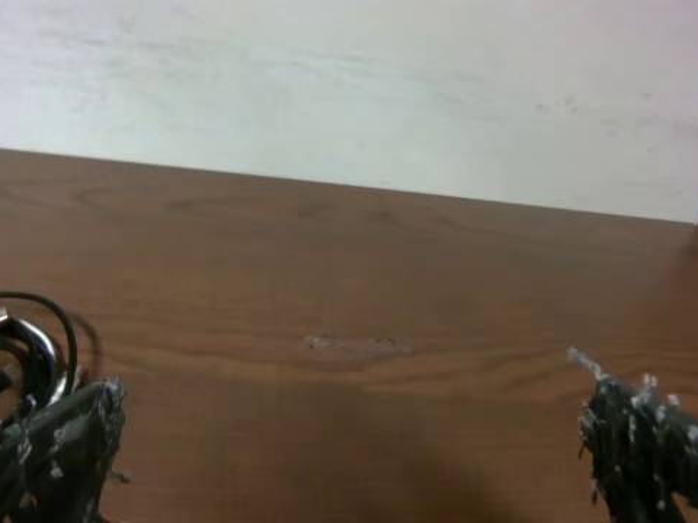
the point at (195, 392) or the point at (275, 69) nearer to camera
the point at (195, 392)
What's the 3D distance the point at (578, 327) to the point at (442, 464)?
~212 millimeters
Roughly how far is the point at (195, 392) from the point at (410, 299) in the actual scene?
~201 millimeters
Find the difference in distance from the camera, the point at (432, 253) versus the point at (578, 327).
~77 millimeters
